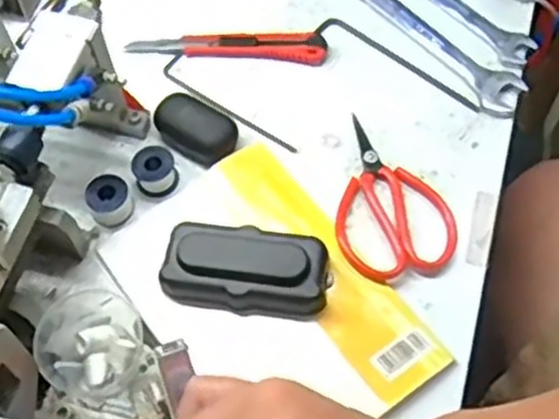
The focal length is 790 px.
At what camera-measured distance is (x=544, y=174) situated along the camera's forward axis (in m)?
0.69

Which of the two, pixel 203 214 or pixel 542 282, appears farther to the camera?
pixel 542 282

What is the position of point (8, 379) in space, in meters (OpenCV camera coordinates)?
(-0.128, 0.080, 0.371)

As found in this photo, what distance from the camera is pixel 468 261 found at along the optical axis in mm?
532

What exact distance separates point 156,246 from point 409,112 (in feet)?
0.69

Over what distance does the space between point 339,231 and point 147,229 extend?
0.433 ft

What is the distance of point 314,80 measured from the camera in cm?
60.1

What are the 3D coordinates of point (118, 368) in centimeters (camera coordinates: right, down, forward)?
(-9.8, 9.7, 47.9)

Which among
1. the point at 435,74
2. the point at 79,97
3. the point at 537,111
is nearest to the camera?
the point at 79,97

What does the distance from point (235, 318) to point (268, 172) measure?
0.359ft

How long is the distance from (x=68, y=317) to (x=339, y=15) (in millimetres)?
316

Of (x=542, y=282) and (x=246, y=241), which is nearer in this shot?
(x=246, y=241)

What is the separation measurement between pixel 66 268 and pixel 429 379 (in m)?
0.25

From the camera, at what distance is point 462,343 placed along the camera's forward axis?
0.50 meters

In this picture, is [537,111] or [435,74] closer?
[435,74]

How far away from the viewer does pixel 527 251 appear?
657 millimetres

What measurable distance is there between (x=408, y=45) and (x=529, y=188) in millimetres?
166

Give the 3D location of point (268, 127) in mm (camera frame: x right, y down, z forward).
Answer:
(-8, -60, 586)

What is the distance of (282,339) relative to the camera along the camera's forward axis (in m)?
0.51

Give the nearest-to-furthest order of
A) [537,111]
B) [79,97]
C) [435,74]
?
[79,97] → [435,74] → [537,111]

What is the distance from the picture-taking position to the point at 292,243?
1.664 feet

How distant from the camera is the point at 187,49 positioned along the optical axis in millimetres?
616

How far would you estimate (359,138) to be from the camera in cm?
57.6
